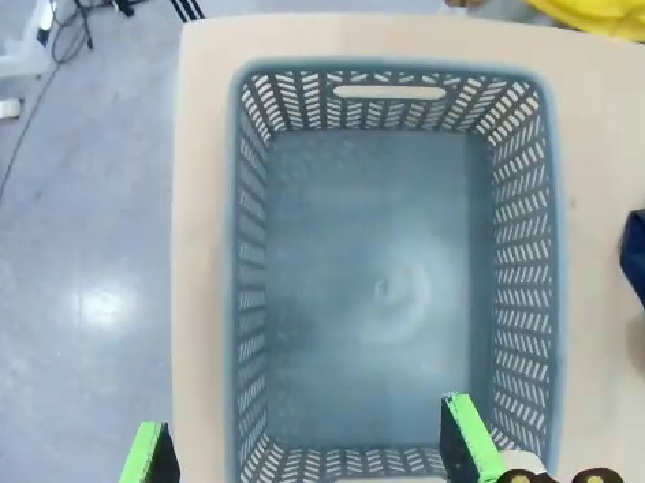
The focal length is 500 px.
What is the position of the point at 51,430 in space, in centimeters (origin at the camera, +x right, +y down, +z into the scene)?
(-83.1, 56.8, 127.5)

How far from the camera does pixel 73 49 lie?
1.40 metres

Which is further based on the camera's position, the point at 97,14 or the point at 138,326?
the point at 97,14

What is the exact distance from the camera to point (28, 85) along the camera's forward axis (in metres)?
1.39

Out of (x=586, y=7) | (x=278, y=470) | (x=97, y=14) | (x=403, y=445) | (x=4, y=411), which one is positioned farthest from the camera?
(x=97, y=14)

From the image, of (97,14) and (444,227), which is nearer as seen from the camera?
(444,227)

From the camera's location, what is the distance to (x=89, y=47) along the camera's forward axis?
1.40 metres

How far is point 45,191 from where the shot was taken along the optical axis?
135.2 centimetres

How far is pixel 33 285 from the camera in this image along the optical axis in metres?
1.32

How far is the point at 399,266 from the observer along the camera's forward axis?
0.42 metres

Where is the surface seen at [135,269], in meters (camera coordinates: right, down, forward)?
(-0.523, 0.074, 1.320)

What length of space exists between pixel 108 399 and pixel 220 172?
1.12m

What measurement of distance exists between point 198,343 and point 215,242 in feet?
0.30

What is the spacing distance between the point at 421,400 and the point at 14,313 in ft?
4.53

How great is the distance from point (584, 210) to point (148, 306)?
1163 millimetres

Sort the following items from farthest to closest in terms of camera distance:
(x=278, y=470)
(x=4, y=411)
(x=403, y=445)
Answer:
(x=4, y=411) > (x=403, y=445) > (x=278, y=470)

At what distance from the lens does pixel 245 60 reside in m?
0.45

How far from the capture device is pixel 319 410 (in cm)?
41.3

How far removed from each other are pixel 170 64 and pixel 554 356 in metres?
1.38

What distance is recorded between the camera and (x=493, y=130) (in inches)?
16.15

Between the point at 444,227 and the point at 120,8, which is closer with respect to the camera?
the point at 444,227

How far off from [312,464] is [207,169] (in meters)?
0.27

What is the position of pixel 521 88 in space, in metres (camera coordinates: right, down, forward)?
(0.145, -0.114, 0.332)
